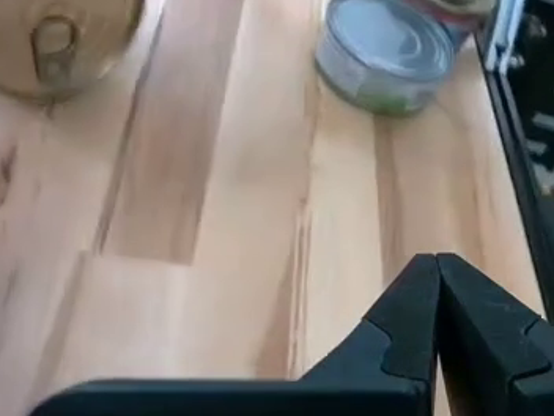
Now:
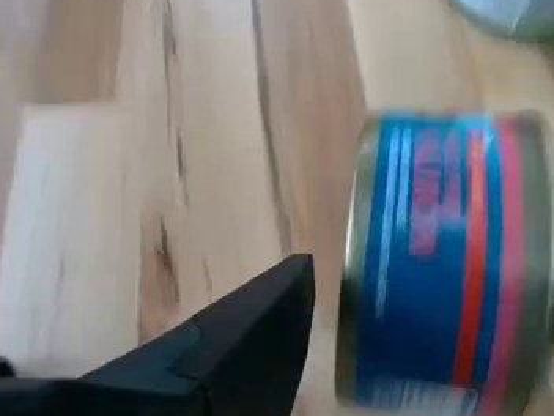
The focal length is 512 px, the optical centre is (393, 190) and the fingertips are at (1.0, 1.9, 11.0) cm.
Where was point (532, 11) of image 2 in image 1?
[369, 85]
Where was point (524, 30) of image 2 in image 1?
[362, 97]
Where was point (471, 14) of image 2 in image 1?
[325, 76]
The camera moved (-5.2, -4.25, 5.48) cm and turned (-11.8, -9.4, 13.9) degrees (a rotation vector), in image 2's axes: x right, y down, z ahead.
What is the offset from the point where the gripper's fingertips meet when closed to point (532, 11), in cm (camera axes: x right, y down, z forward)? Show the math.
In image 1: (369, 85)
Lens distortion: small
Corrected for the turn = (369, 85) rotated by (11.8, 9.4, -13.9) degrees = (414, -32)
Disparity in x = 414 - 532 = -118 px
Pixels from centre = 414 - 393 = 21 px
Depth = (focal length * move right - pixels from centre * move ahead) / disparity = (512 * (-5.2) - 21 * 5.48) / (-118) = (-2662.4 - 115.08) / (-118) = -2777.48 / (-118) = 23.5 cm
Right of the camera = (x - centre x) * depth / focal length = (532 - 393) * 23.5 / 512 = 6.4 cm
Down from the camera = (y - centre y) * depth / focal length = (11 - 190) * 23.5 / 512 = -8.2 cm
Offset = (right, down, depth) - fingertips = (6.4, -8.2, 23.5) - (1.0, 1.9, 11.0) = (5.4, -10.1, 12.5) cm
Between the fingers? no
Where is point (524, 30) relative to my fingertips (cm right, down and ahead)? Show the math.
In image 1: (362, 97)
Lens distortion: small
Corrected for the turn = (362, 97) rotated by (11.8, 9.4, -13.9) degrees = (410, -16)
Disparity in x = 410 - 524 = -114 px
Pixels from centre = 410 - 393 = 17 px
Depth = (focal length * move right - pixels from centre * move ahead) / disparity = (512 * (-5.2) - 17 * 5.48) / (-114) = (-2662.4 - 93.16) / (-114) = -2755.56 / (-114) = 24.2 cm
Right of the camera = (x - centre x) * depth / focal length = (524 - 393) * 24.2 / 512 = 6.2 cm
Down from the camera = (y - centre y) * depth / focal length = (30 - 190) * 24.2 / 512 = -7.6 cm
Offset = (right, down, depth) - fingertips = (6.2, -7.6, 24.2) - (1.0, 1.9, 11.0) = (5.2, -9.5, 13.2) cm
Between the fingers? no
